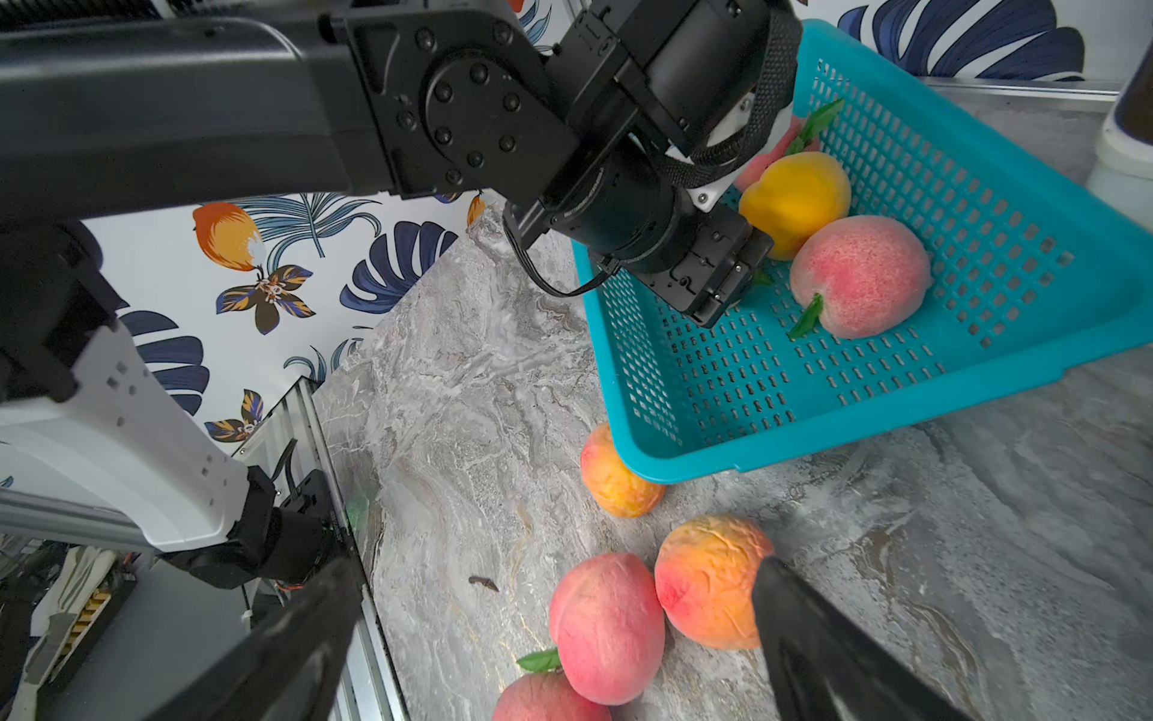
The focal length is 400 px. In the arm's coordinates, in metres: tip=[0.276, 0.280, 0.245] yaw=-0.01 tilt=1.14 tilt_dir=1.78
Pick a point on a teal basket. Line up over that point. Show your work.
Teal basket: at (1006, 319)
Where the gripper would land: (692, 631)
Error right in the image ≈ 0.210 m
Error up in the image ≈ 0.144 m
Image right, in the arm's axes = (cos(yaw), sin(yaw)) = (cos(-0.01), sin(-0.01)) = (1.000, -0.010)
Image up, in the arm's axes = (-sin(yaw), cos(yaw)) = (0.010, 1.000)
Move = error right · image right + error up · image up = 0.210 · (1.000, -0.010) + 0.144 · (0.010, 1.000) = (0.211, 0.142) m
Goal = tip + move = (0.276, 0.280) + (0.211, 0.142) = (0.487, 0.422) m
Length of the move = √(0.211² + 0.142²) = 0.254 m
Already lined up (within 0.02 m)? 0.254 ≥ 0.02, so no
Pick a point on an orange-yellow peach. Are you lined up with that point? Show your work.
Orange-yellow peach: at (710, 554)
Where the gripper would land: (692, 631)
Error right in the image ≈ 0.019 m
Error up in the image ≈ 0.033 m
Image right, in the arm's axes = (cos(yaw), sin(yaw)) = (cos(-0.01), sin(-0.01)) = (1.000, -0.010)
Image up, in the arm's axes = (-sin(yaw), cos(yaw)) = (0.010, 1.000)
Move = error right · image right + error up · image up = 0.019 · (1.000, -0.010) + 0.033 · (0.010, 1.000) = (0.019, 0.033) m
Goal = tip + move = (0.276, 0.280) + (0.019, 0.033) = (0.295, 0.313) m
Length of the move = √(0.019² + 0.033²) = 0.038 m
Lined up (within 0.02 m)? 0.038 ≥ 0.02, so no
